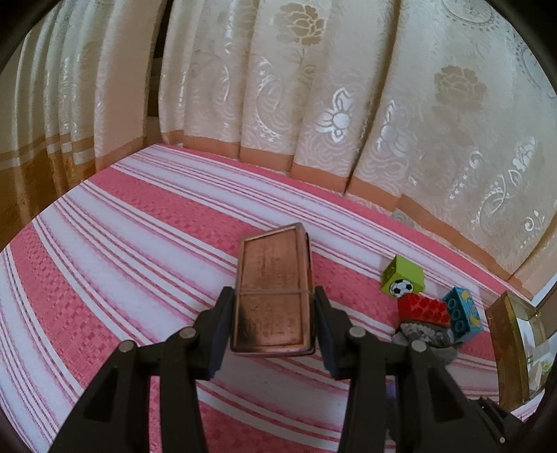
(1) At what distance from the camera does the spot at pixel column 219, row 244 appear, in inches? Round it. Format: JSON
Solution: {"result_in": 8}
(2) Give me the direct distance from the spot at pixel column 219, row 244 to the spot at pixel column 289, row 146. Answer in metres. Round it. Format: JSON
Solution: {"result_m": 0.21}
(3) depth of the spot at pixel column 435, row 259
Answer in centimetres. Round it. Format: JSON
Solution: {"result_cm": 27}
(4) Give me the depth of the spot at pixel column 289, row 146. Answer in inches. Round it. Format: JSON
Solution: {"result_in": 13}
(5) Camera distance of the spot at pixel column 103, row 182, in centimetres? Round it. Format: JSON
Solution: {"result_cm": 24}
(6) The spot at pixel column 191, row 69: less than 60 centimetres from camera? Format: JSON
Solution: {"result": true}
